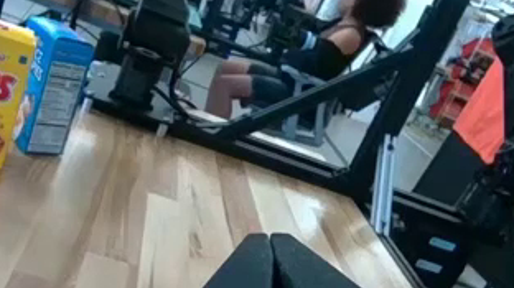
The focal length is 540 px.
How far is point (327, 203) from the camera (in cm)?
75.6
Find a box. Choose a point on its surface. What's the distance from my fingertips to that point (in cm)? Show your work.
Where the fingertips would meet: at (275, 260), depth: about 11.0 cm
Box: at (63, 56), depth: about 50.7 cm
Ahead = object depth - fingertip depth = 50.7 - 11.0 = 39.7 cm
Right of the fingertips: about -16.5 cm
Down from the fingertips: about -12.4 cm
Straight-line distance = sqrt(ahead^2 + right^2 + down^2) = sqrt(39.7^2 + (-16.5)^2 + (-12.4)^2) = 44.7 cm
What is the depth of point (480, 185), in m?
0.881
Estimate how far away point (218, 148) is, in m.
0.776
